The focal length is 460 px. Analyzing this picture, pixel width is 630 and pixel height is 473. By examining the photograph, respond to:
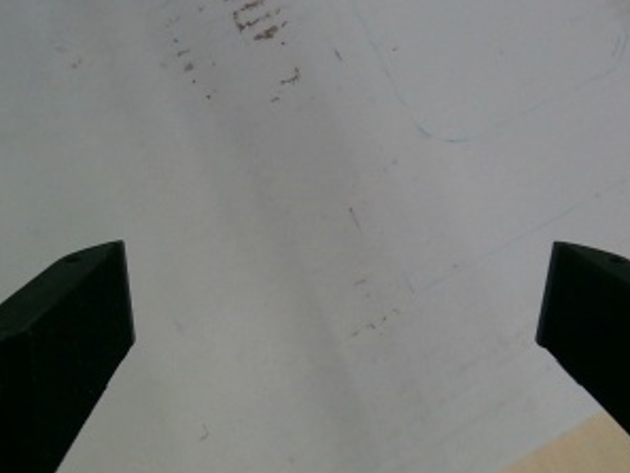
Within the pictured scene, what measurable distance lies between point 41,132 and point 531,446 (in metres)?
0.357

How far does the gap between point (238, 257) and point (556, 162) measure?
22.1cm

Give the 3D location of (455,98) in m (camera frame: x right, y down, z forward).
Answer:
(0.092, -0.091, 0.309)

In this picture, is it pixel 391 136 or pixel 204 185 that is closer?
pixel 204 185

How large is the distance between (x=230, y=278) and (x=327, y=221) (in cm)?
6.9

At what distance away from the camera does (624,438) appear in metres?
0.304

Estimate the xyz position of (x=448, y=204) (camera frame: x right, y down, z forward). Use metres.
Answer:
(0.085, -0.020, 0.301)

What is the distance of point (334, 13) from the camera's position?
0.991 feet

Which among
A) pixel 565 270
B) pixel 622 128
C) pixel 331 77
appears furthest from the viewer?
pixel 622 128

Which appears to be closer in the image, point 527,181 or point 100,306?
point 100,306

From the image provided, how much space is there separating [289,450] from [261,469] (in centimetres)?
1.9

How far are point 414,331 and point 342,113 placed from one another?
0.145 meters

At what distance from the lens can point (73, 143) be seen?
269mm

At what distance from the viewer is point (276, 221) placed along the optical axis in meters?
0.283

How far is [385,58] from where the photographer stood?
305 mm

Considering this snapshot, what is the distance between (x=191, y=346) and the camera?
269 mm

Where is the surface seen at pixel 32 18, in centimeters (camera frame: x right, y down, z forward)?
(-17.3, -13.4, 27.2)

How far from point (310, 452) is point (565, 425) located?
16.3 cm

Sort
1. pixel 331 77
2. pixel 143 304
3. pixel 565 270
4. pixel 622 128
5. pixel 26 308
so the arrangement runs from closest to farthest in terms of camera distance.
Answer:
pixel 26 308 → pixel 565 270 → pixel 143 304 → pixel 331 77 → pixel 622 128

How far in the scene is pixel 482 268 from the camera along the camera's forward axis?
0.301 m

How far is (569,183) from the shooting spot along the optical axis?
316 mm

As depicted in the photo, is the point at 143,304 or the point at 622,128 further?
the point at 622,128

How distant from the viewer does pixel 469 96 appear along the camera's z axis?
12.26 inches
